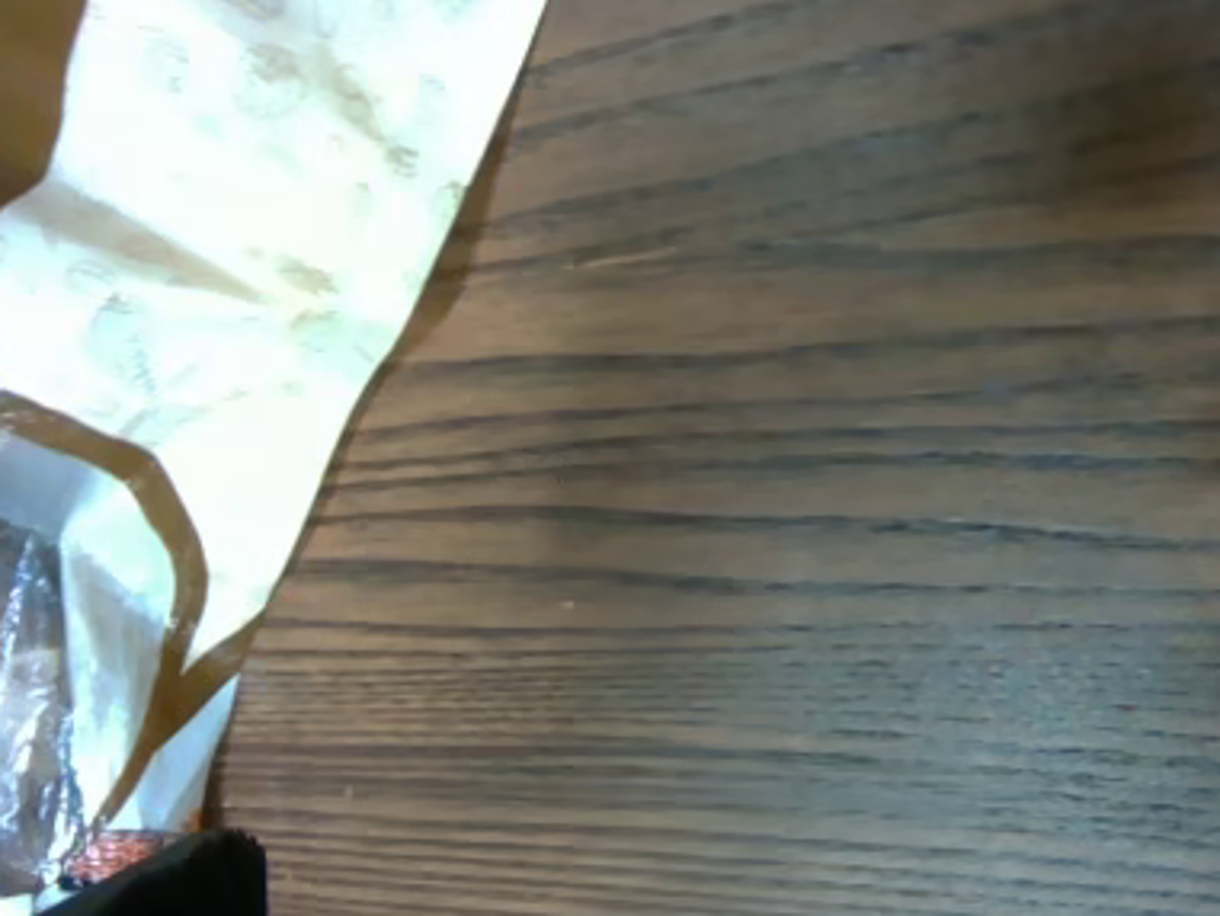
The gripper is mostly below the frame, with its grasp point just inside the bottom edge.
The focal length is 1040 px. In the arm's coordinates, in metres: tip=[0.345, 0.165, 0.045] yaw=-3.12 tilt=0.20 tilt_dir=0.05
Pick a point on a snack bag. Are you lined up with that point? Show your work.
Snack bag: at (120, 145)
Spot straight below the gripper: (848, 607)
Error right in the image ≈ -0.094 m
Error up in the image ≈ 0.059 m
Image right, in the arm's axes = (cos(yaw), sin(yaw)) = (cos(-3.12), sin(-3.12)) = (-1.000, -0.022)
Image up, in the arm's axes = (-sin(yaw), cos(yaw)) = (0.022, -1.000)
Move = error right × image right + error up × image up = -0.094 × (-1.000, -0.022) + 0.059 × (0.022, -1.000) = (0.095, -0.057) m
New position = tip + move = (0.345, 0.165) + (0.095, -0.057) = (0.440, 0.108) m
Distance to move = √(0.095² + (-0.057)²) = 0.111 m
Lined up (within 0.02 m)? 0.111 ≥ 0.02, so no
